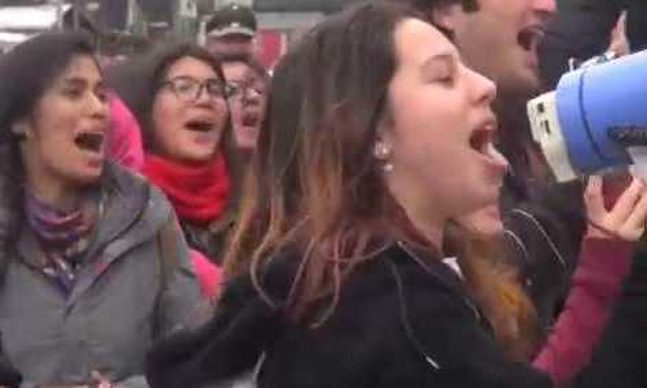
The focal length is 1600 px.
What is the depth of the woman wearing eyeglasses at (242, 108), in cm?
544.9
